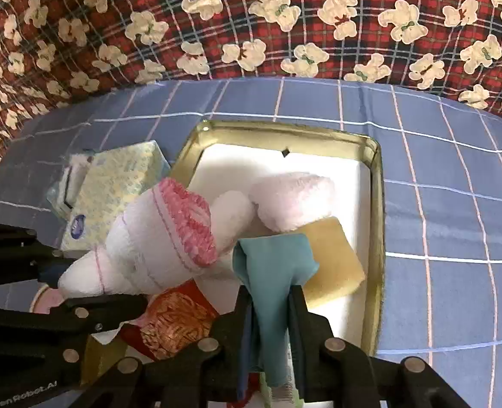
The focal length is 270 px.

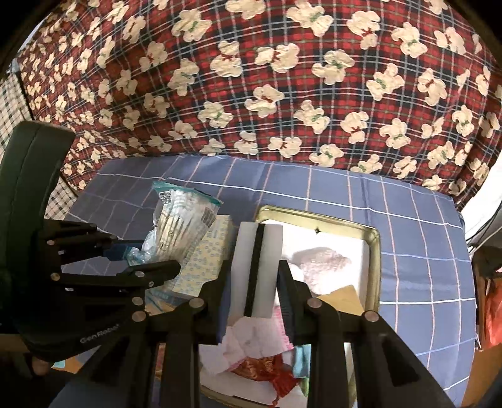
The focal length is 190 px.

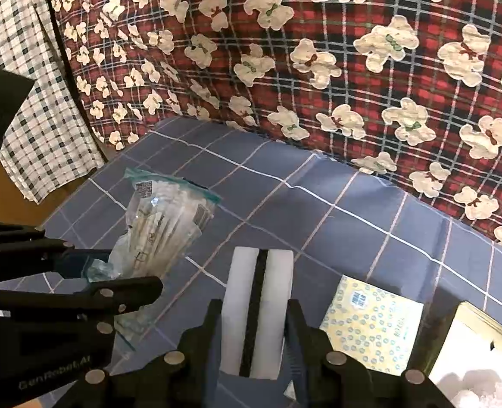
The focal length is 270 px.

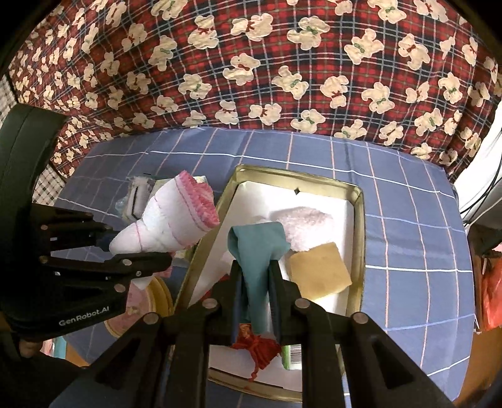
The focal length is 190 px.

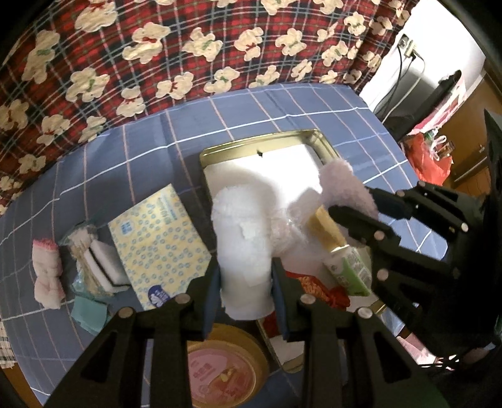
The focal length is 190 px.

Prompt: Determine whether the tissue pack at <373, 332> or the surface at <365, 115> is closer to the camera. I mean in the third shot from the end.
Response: tissue pack at <373, 332>

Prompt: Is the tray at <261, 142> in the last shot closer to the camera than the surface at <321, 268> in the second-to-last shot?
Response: no

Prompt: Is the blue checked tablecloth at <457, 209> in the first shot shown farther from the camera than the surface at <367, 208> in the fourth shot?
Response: no

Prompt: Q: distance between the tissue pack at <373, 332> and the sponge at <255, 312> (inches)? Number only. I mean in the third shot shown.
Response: 6.1

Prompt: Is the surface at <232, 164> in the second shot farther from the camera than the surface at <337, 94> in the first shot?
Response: yes

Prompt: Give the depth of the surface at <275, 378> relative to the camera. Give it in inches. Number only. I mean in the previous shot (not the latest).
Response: 6.7

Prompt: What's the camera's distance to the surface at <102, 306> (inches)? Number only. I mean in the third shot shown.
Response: 3.9

